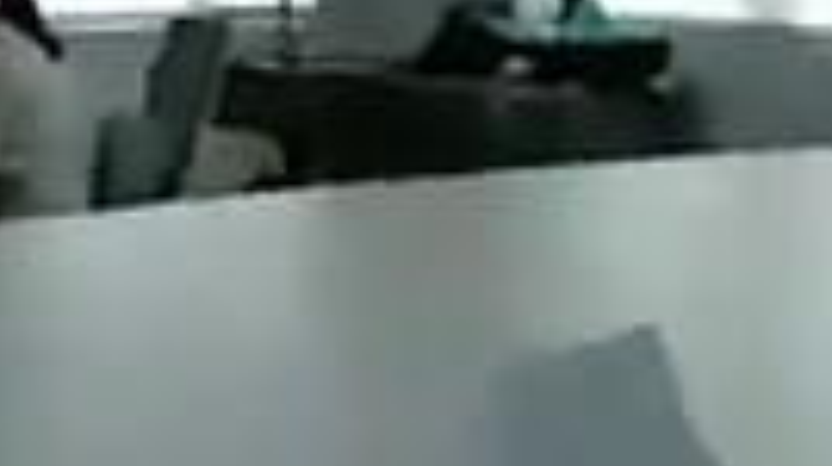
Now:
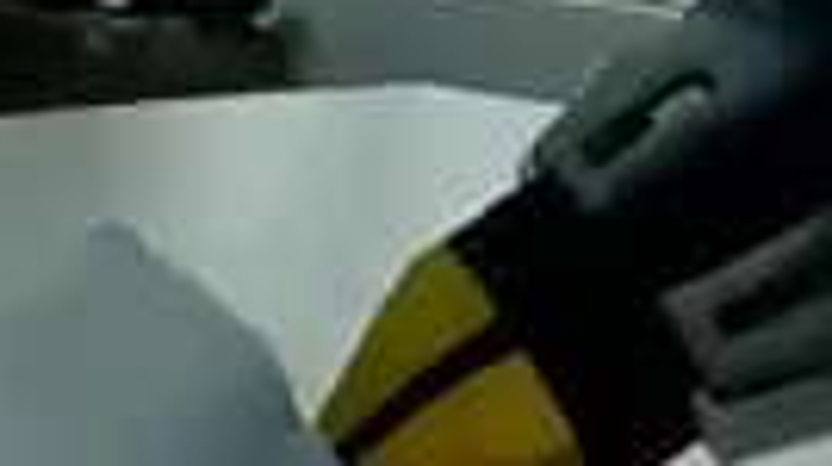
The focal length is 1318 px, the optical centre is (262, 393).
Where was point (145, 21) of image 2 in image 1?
[546, 87]
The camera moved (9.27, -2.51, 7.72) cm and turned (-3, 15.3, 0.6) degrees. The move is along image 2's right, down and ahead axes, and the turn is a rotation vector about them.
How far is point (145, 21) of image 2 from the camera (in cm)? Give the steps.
In image 1: (546, 87)
Lens distortion: too large to triangulate
Estimated depth ≈ 225.2 cm
